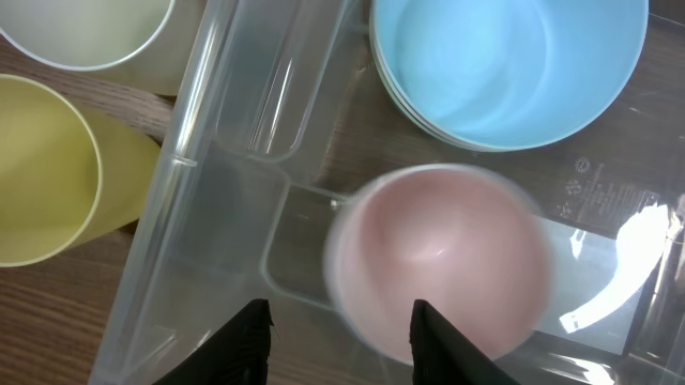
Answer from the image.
Is the distance from the camera to point (130, 333) smaller than the distance from the camera to point (255, 202)?
[A] No [B] Yes

B

How far is point (297, 368) from me, looking through this camera?
[A] 0.36 metres [B] 0.22 metres

B

What distance is point (29, 86) from the camera at?
[A] 0.19 metres [B] 0.14 metres [C] 0.10 metres

B

Which one is more distant from the lens: point (591, 96) or point (57, 339)?
[A] point (591, 96) [B] point (57, 339)

B

In this picture, how far from the camera is point (214, 321)?
[A] 0.22 metres [B] 0.07 metres [C] 0.04 metres [D] 0.12 metres

A

